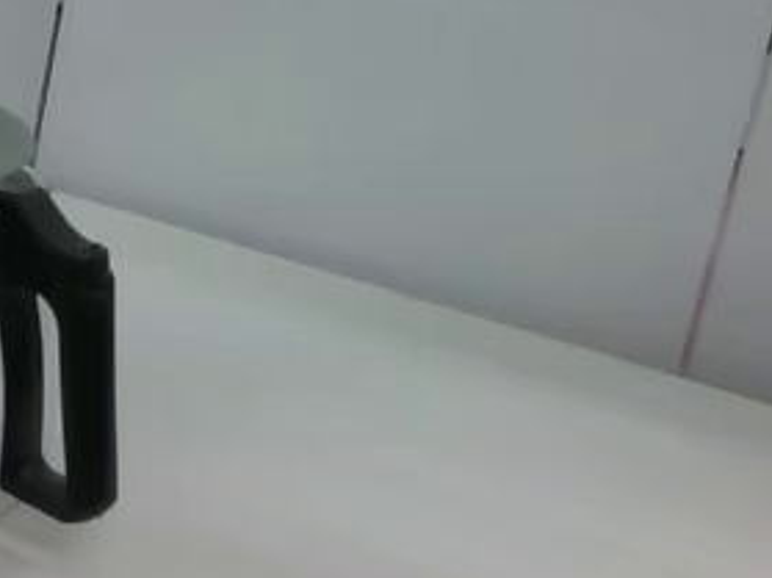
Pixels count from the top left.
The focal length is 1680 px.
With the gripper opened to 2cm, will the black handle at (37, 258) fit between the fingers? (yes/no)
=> no
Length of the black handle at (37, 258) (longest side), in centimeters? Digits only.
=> 11.0
